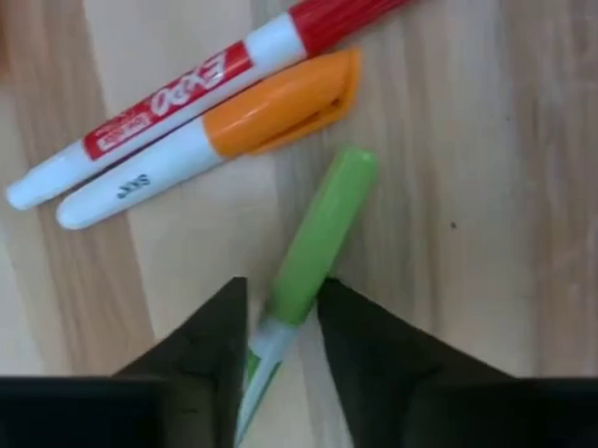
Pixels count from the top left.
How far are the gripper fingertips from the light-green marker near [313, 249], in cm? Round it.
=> 2 centimetres.
